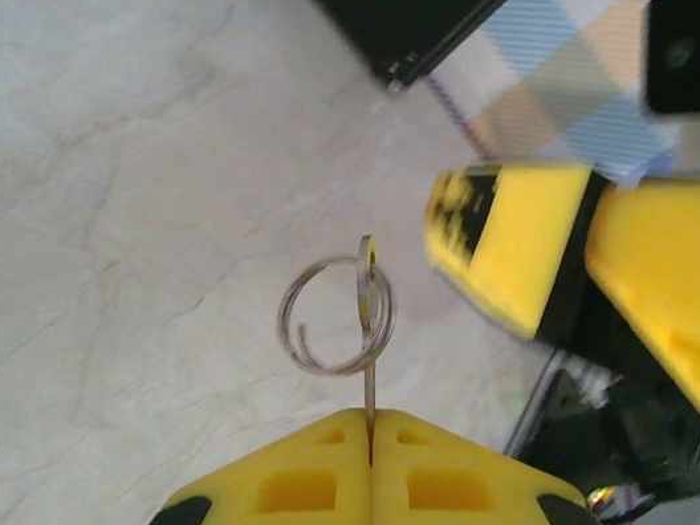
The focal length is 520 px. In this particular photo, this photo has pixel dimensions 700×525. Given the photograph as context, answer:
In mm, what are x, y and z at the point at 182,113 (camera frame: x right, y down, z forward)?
(-123, -109, 380)

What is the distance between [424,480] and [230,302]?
277 millimetres

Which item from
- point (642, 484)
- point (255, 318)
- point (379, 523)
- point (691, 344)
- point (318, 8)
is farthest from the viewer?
point (318, 8)

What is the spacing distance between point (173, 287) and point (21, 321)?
80 mm

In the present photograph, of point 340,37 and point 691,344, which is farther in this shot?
point 340,37

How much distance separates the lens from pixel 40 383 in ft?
0.83

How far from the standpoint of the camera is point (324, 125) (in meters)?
0.48

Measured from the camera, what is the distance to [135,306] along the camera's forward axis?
0.972ft

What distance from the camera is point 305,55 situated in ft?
1.68

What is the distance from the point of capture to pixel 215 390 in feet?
1.00

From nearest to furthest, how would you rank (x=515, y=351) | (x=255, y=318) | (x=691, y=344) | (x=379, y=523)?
(x=379, y=523) → (x=691, y=344) → (x=255, y=318) → (x=515, y=351)

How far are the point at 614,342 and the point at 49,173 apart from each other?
11.82 inches

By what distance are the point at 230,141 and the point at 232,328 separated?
0.15m

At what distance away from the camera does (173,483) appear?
0.27 metres

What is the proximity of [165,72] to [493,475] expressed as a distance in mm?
395

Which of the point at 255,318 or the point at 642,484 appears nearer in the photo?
the point at 255,318

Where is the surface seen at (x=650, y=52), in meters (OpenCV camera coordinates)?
(0.101, -0.070, 0.167)

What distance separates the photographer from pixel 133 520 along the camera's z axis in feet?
0.82

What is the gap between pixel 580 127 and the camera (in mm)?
635

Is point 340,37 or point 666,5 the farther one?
point 340,37

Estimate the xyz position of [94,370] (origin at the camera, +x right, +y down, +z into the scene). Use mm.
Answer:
(-129, 55, 269)

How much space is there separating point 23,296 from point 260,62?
0.29 m

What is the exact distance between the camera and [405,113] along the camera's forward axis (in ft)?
1.91
